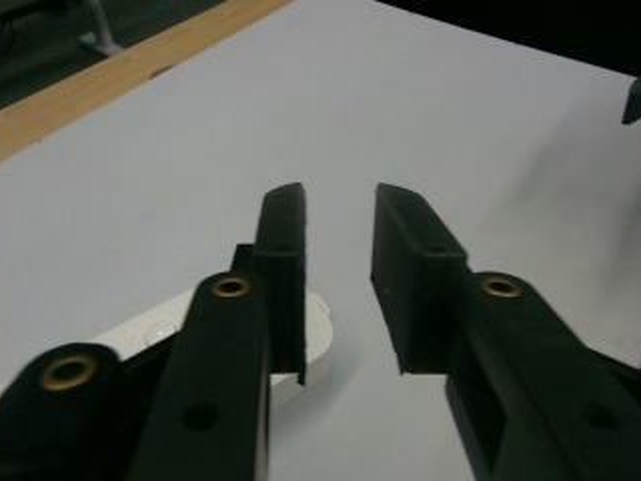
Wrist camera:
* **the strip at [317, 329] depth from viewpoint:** 22 centimetres.
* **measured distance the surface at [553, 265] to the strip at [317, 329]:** 17 centimetres.
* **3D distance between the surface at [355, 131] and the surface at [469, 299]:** 31 centimetres.
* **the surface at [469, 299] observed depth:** 7 centimetres.
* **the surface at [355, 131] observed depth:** 37 centimetres.
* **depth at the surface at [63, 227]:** 29 centimetres.
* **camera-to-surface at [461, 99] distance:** 41 centimetres.
